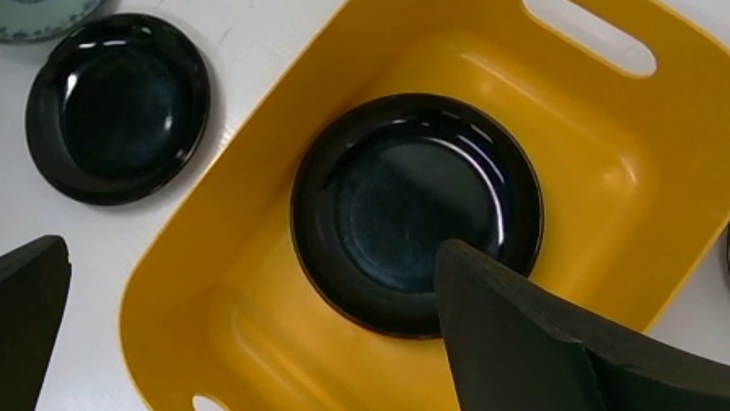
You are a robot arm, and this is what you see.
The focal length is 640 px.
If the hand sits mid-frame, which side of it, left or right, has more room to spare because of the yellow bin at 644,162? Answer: left
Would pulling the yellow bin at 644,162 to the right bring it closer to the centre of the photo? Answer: no
